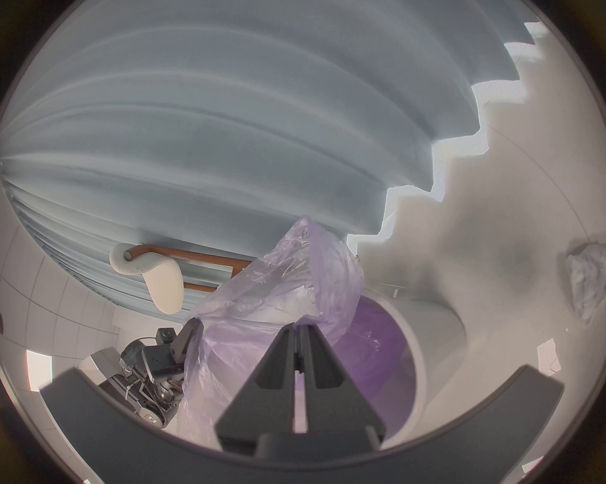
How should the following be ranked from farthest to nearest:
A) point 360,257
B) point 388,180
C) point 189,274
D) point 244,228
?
point 189,274
point 360,257
point 244,228
point 388,180

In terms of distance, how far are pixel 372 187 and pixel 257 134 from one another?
31.2 cm

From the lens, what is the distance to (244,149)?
291 mm

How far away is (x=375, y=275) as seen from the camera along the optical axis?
45.8 centimetres

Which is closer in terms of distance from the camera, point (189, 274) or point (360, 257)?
point (360, 257)

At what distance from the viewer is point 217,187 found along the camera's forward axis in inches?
11.66

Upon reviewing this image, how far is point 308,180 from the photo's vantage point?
1.129ft

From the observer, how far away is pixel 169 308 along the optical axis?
22.37 inches

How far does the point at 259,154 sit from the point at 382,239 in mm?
401

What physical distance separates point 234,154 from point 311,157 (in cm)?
16.3

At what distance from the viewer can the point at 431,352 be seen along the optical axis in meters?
0.111

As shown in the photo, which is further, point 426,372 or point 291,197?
point 291,197

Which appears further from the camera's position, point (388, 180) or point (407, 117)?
point (388, 180)

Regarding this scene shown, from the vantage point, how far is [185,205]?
1.281ft

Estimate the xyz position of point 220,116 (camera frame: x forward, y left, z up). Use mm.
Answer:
(244, 157, 245)

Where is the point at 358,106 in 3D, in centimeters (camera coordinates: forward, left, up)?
(20.9, -9.1, 22.2)

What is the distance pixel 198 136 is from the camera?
0.840ft

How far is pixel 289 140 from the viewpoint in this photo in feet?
0.992

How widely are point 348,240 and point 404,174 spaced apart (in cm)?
35.9

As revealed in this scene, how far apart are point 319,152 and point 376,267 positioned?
1.160 ft

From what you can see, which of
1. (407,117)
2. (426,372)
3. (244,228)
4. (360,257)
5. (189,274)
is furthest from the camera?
(189,274)

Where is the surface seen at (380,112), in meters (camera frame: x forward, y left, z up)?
(0.228, -0.143, 0.238)

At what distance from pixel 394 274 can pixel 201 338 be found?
43.9 cm
